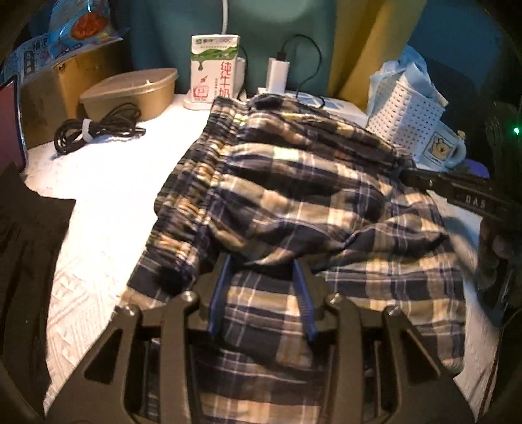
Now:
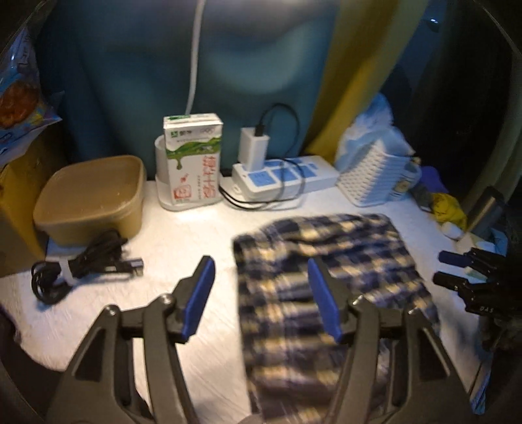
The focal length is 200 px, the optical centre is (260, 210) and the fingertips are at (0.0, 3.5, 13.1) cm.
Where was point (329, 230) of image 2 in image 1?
[318, 119]
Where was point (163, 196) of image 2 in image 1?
[186, 98]
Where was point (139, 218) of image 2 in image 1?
[160, 104]
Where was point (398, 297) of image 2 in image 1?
[400, 239]
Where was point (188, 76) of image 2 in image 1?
[221, 5]
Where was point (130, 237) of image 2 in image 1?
[148, 118]
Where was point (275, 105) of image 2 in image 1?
[297, 36]
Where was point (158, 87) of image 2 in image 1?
[198, 17]
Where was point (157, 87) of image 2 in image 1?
[197, 17]
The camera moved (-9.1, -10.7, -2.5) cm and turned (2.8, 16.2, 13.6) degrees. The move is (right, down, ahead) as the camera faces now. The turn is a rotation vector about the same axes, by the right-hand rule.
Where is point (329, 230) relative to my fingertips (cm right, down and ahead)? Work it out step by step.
Match in image 1: (318, 119)
Lens distortion: too large to triangulate
Estimated depth ≈ 19.4 cm
Right of the camera ≈ 7.1 cm
Down from the camera ≈ 2.0 cm
From the fingertips = (right, down, depth) − fingertips = (7.1, 2.0, 19.4) − (0.0, 3.5, 13.1) = (7.1, -1.5, 6.3) cm
Would closing now pinch that exact spot? no
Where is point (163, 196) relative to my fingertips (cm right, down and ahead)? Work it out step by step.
Match in image 1: (186, 98)
Lens distortion: too large to triangulate
Estimated depth ≈ 25.2 cm
Right of the camera ≈ -13.4 cm
Down from the camera ≈ -2.0 cm
From the fingertips = (right, down, depth) − fingertips = (-13.4, -2.0, 25.2) − (0.0, 3.5, 13.1) = (-13.4, -5.5, 12.1) cm
Would closing now pinch that exact spot? no
